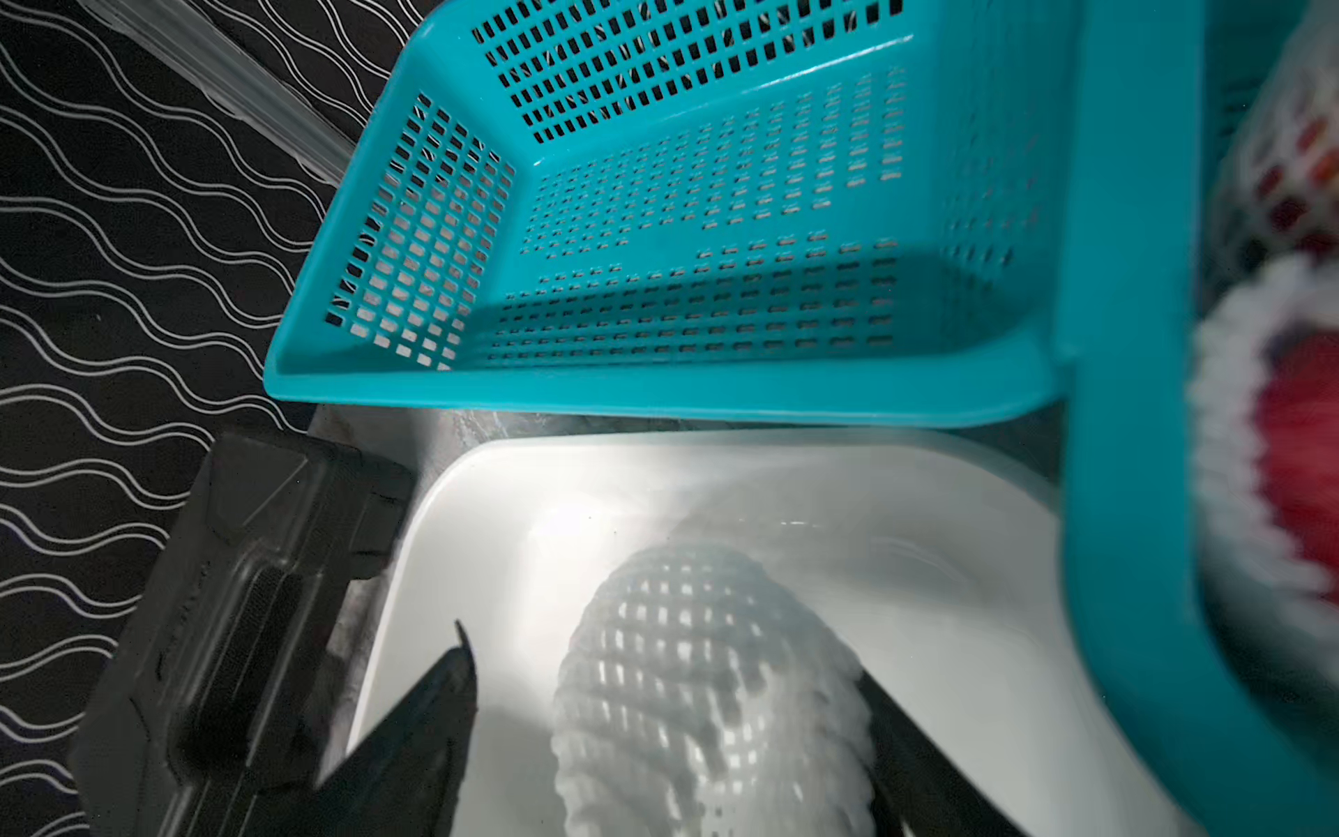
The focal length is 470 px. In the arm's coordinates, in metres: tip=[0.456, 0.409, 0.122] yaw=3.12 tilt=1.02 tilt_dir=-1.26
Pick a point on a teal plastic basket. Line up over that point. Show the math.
Teal plastic basket: pixel (788, 210)
Going straight down, the gripper lands at: (782, 671)
Gap right in the image ≈ 0.031 m
Gap up in the image ≈ 0.204 m
Image right, in the arm's axes = (cos(yaw), sin(yaw)) = (cos(3.12), sin(3.12)) = (-1.000, 0.022)
Image up, in the arm's axes = (-sin(yaw), cos(yaw)) = (-0.022, -1.000)
Move = gap right · image right + gap up · image up = 0.031 · (-1.000, 0.022) + 0.204 · (-0.022, -1.000) = (-0.035, -0.203) m
Goal = tip + move = (0.456, 0.409) + (-0.035, -0.203) = (0.421, 0.206) m
Length of the move = √((-0.035)² + (-0.203)²) = 0.206 m
Lined up before moving (within 0.02 m)? 0.206 ≥ 0.02, so no
